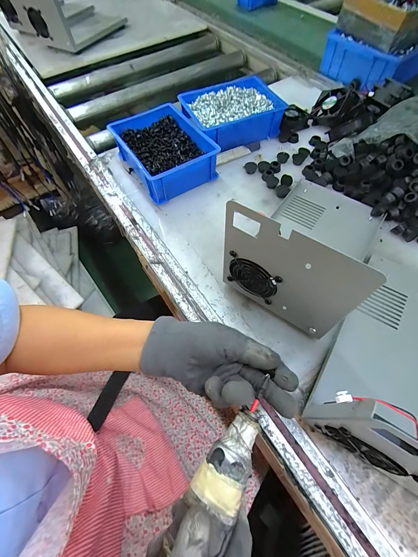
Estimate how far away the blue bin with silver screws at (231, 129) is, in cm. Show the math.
Edge pixels: (195, 125), (284, 102)
True size ≈ 20.1 cm
Size in pixels = √((284 − 195)² + (125 − 102)²) = 92 px
Focal length ≈ 260 px
Depth = focal length × true size ÷ size in pixels = 260 × 20.1 ÷ 92 = 56.8 cm
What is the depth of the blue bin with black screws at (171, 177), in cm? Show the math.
Edge pixels: (151, 109), (189, 190)
True size ≈ 17.9 cm
Size in pixels = √((189 − 151)² + (190 − 109)²) = 89 px
Depth = focal length × true size ÷ size in pixels = 260 × 17.9 ÷ 89 = 52.3 cm
